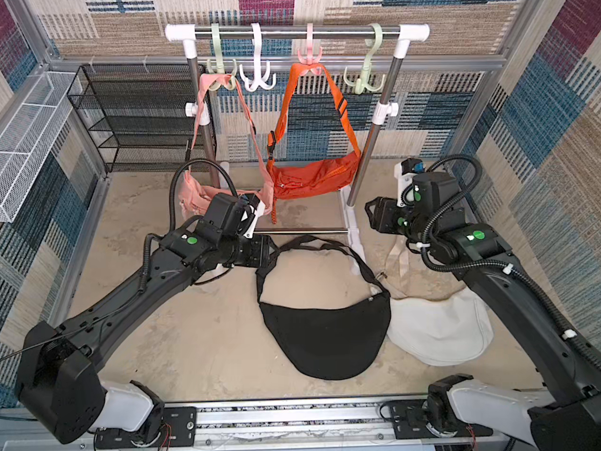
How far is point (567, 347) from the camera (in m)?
0.419
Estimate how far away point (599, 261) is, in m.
0.711
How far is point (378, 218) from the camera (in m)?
0.702
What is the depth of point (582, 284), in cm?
75.3
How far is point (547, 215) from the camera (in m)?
0.841
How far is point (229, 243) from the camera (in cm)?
65.5
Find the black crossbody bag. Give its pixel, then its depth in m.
(331, 343), 0.829 m
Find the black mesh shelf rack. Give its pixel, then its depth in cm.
(145, 107), 109.2 cm
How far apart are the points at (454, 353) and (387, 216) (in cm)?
40.0
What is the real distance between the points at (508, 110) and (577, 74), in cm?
22.0
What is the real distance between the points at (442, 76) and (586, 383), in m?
0.849
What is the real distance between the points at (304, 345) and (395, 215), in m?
0.372
